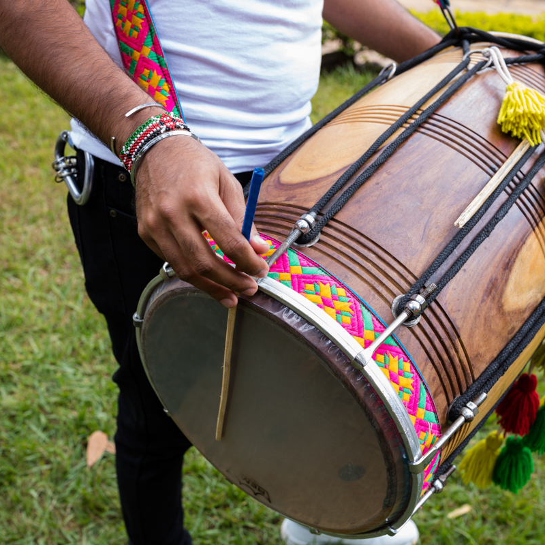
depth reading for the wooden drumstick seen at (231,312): 719 millimeters
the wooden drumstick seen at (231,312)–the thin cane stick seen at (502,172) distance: 325 millimeters
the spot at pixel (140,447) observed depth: 977 millimeters
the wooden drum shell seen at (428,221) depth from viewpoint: 760 millimeters
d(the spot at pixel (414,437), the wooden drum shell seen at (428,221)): 214 millimeters
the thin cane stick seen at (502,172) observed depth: 799 millimeters
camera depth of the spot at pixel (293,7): 804 millimeters
